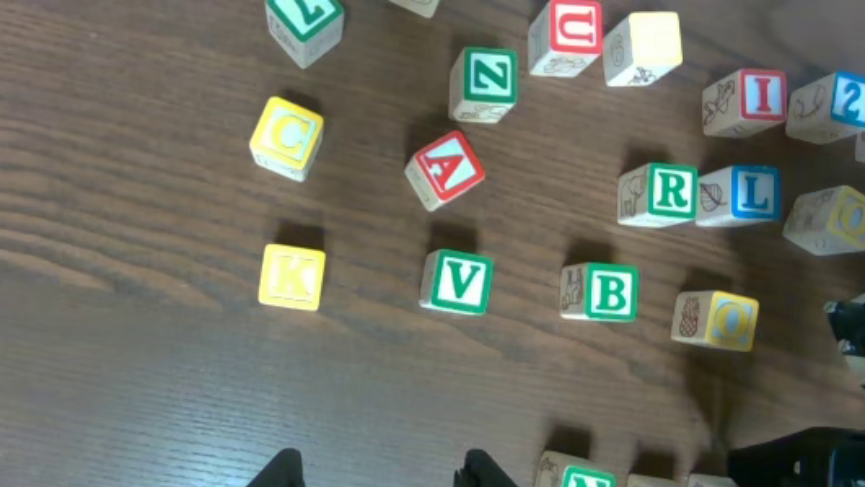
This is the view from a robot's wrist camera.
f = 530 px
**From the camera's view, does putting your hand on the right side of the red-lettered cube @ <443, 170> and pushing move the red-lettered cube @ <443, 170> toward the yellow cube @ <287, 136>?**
Yes.

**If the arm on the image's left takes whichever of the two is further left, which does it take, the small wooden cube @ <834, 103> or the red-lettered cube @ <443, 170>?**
The red-lettered cube.

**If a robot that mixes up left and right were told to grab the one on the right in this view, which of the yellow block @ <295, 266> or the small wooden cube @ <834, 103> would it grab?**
The yellow block.

